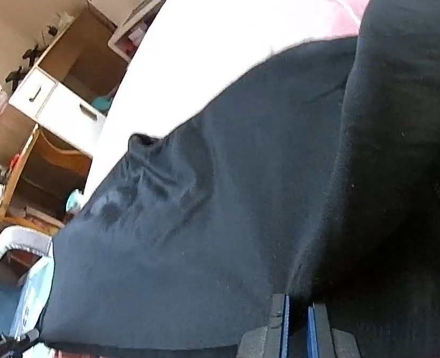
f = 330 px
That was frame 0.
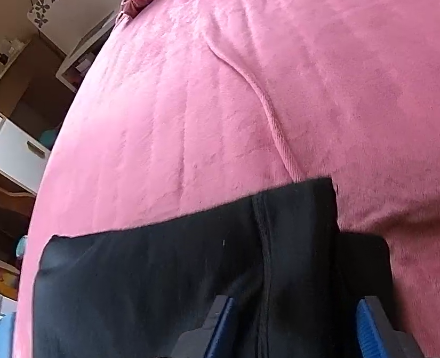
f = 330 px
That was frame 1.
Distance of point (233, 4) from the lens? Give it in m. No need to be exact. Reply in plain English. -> The distance between the lens and point (233, 4) is 0.49 metres.
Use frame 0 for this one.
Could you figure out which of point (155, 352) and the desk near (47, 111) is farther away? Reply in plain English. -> Of point (155, 352) and the desk near (47, 111), the camera is farther from the desk near (47, 111).
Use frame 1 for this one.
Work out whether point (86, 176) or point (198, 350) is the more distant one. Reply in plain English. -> Between point (86, 176) and point (198, 350), the more distant from the lens is point (86, 176).
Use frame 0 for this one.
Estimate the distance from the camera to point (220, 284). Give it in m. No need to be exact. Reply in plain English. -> Point (220, 284) lies at roughly 0.21 metres from the camera.
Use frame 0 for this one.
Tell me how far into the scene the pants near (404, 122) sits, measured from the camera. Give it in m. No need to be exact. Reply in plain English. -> The photo places the pants near (404, 122) at a depth of 0.13 metres.
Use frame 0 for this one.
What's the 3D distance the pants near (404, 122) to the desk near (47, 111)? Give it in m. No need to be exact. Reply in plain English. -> The desk near (47, 111) lies at a distance from the pants near (404, 122) of about 1.68 metres.
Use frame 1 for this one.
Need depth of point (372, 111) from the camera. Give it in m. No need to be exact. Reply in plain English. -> Relative to the camera, point (372, 111) sits at a depth of 0.21 metres.
